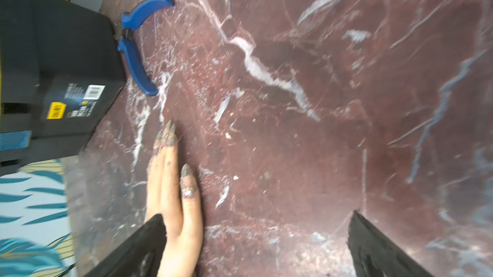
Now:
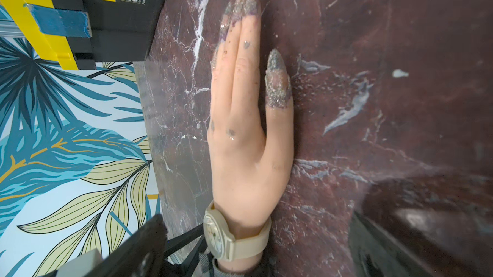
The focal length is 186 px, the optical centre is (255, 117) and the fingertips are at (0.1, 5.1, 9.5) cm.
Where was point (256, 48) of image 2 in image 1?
[175, 164]
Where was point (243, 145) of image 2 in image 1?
[169, 226]
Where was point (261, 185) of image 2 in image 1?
[183, 251]
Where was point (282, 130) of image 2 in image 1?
[193, 211]
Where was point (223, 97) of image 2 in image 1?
[155, 195]
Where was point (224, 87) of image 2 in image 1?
[156, 188]
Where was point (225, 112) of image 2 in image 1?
[156, 205]
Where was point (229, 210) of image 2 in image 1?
out of view
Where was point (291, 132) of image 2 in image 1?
[199, 211]
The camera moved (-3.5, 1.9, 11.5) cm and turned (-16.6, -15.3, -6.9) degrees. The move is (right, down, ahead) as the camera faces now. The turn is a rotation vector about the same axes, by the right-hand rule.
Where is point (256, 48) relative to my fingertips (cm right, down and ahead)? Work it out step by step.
Same point in image 1: (175, 164)
Lens distortion: small, but non-square pixels can throw off triangulation
Depth by eye ≈ 12.5 cm
Right of the camera ≈ 0.1 cm
Down from the camera ≈ -4.3 cm
From the fingertips = (right, down, depth) - fingertips = (0.1, -4.3, 12.5) - (0.1, 5.1, 9.5) = (0.0, -9.4, 3.0) cm
Is that point where the fingertips would close? no
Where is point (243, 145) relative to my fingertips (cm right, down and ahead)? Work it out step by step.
Same point in image 1: (169, 226)
Lens distortion: small
Without the rotation = (169, 226) rotated by (16.6, 15.3, 6.9) degrees = (222, 151)
Disparity in x = 222 - 243 = -21 px
Pixels from centre = 222 - 255 = -33 px
Depth = (focal length * move right - pixels from centre * move ahead) / disparity = (186 * (-3.5) - (-33) * 11.5) / (-21) = (-651 - (-379.5)) / (-21) = -271.5 / (-21) = 12.9 cm
Right of the camera ≈ -0.9 cm
Down from the camera ≈ 1.8 cm
From the fingertips = (right, down, depth) - fingertips = (-0.9, 1.8, 12.9) - (0.1, 5.1, 9.5) = (-1.0, -3.3, 3.4) cm
Is that point where the fingertips would close? no
